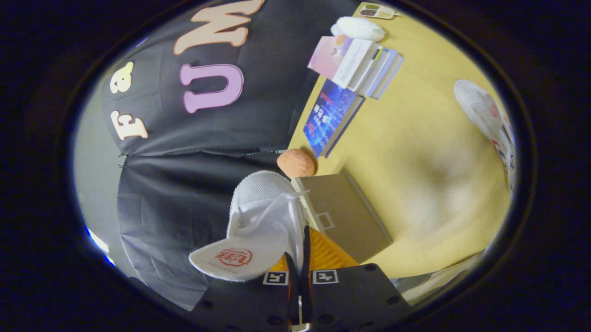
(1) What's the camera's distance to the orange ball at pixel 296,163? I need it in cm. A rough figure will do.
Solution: approximately 56 centimeters
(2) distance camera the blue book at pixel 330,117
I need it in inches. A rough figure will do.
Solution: approximately 17 inches
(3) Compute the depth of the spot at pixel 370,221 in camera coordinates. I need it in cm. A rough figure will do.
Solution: approximately 29 centimeters
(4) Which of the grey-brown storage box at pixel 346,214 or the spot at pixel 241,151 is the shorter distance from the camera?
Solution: the grey-brown storage box at pixel 346,214
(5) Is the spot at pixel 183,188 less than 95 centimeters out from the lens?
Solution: yes
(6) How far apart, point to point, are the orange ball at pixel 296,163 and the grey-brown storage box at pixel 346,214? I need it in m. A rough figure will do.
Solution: approximately 0.32 meters
